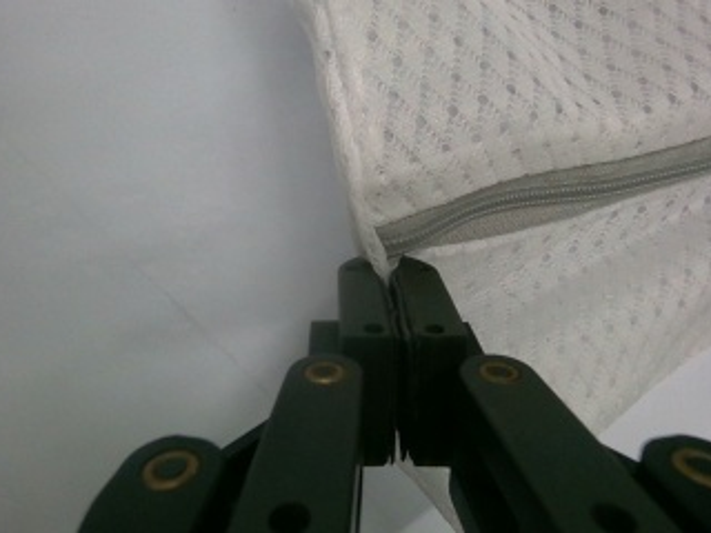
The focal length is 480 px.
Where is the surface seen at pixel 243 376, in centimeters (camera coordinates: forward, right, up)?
(12.1, -2.9, -2.8)

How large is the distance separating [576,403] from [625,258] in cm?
5.2

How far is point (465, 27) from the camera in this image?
139mm

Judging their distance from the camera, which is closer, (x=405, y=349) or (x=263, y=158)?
(x=405, y=349)

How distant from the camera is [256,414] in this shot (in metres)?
0.121

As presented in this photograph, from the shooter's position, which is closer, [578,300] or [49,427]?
[49,427]

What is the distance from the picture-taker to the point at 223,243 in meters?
0.123

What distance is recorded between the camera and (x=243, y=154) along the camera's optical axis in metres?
0.128

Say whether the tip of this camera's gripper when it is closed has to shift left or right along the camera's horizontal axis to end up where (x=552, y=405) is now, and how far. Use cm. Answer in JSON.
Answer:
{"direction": "right", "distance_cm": 2.1}

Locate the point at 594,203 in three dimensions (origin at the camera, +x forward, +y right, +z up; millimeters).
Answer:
(159, 78, 21)

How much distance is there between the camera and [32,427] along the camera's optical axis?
0.104 meters

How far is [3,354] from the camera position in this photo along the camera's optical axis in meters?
0.103

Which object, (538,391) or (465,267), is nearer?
(538,391)

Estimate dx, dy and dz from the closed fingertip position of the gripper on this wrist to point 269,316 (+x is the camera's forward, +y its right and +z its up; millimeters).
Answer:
(12, -28, -5)

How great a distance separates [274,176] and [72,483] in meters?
0.088

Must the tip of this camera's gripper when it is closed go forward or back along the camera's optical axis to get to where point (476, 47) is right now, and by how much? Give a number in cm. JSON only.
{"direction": "forward", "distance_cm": 2.8}

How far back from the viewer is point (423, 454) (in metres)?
0.078

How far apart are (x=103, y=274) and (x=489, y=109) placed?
113 millimetres

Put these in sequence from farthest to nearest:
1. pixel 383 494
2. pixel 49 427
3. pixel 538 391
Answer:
1. pixel 383 494
2. pixel 49 427
3. pixel 538 391

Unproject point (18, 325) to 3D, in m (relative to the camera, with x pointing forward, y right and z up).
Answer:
(0.105, -0.076, -0.013)

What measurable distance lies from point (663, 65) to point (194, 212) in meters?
0.165

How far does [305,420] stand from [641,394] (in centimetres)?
15.3

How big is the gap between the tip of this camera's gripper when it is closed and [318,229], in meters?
0.030

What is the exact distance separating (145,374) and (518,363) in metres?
0.085

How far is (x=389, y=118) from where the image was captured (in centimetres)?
11.8

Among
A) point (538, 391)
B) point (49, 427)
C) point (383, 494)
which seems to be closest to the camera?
point (538, 391)

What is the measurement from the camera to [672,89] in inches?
6.68
